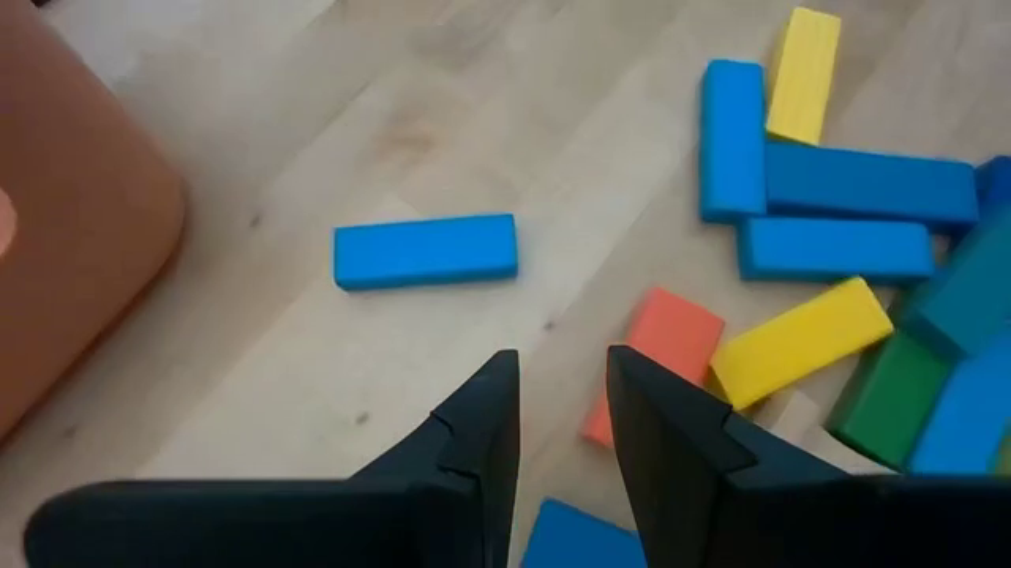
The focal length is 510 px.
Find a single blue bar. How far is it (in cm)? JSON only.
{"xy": [425, 251], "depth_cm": 20.7}
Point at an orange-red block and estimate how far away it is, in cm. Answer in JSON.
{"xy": [676, 333], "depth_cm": 18.7}
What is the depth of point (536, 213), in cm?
22.9
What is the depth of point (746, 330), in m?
0.217
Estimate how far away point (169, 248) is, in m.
0.214
